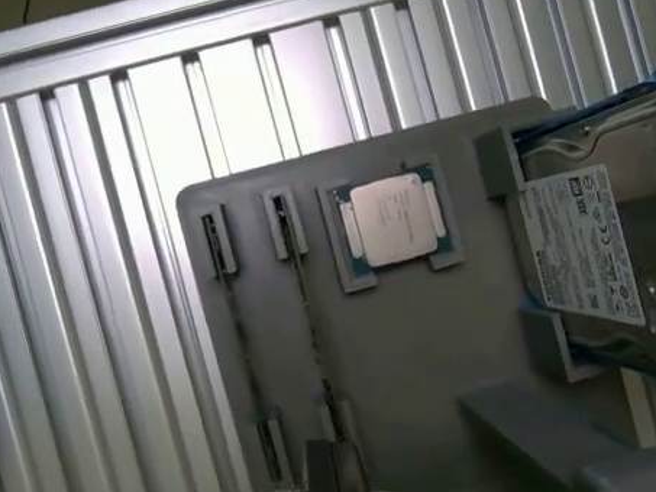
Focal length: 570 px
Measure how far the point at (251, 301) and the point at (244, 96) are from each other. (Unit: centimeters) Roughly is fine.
11 cm

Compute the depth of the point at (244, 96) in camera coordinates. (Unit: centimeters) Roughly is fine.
31 cm

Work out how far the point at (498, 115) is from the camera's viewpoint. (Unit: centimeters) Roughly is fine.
31 cm

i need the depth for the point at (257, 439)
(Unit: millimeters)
298 mm

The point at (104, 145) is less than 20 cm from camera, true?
no

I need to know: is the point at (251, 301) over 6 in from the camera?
yes

